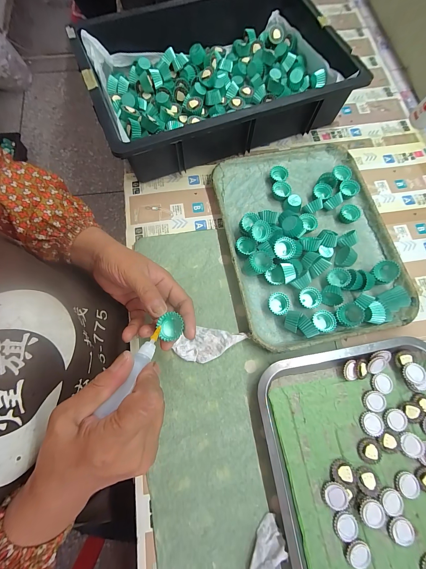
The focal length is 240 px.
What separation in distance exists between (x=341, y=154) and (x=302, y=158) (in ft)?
0.232

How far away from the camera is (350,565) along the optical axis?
0.882 ft

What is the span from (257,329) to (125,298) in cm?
18.9

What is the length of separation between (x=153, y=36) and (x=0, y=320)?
63.4 centimetres

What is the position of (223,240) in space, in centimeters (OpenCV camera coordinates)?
(1.8, -7.4, 39.9)

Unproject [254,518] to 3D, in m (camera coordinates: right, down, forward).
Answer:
(0.051, 0.281, 0.286)

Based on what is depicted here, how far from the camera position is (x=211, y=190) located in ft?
1.412

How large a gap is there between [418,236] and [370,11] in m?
0.636

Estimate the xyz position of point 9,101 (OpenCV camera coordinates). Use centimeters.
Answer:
(-126.3, -113.7, 148.2)

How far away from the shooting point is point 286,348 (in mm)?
328

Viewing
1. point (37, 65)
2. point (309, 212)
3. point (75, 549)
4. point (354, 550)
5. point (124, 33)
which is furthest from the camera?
point (37, 65)

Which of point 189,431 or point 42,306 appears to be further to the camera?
point 189,431

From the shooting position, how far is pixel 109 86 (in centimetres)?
46.7

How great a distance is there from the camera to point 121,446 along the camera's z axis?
17.2 cm

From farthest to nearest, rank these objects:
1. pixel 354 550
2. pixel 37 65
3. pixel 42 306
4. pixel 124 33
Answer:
pixel 37 65
pixel 124 33
pixel 354 550
pixel 42 306

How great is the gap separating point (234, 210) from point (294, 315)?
0.204 metres

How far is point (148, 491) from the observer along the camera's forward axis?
0.296m

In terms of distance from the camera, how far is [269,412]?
0.992 feet

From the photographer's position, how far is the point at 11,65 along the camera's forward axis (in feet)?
4.732

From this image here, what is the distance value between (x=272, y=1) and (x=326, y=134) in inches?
11.72

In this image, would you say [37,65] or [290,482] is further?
[37,65]

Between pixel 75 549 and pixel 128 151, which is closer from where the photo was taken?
pixel 128 151

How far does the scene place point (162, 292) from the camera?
0.966ft
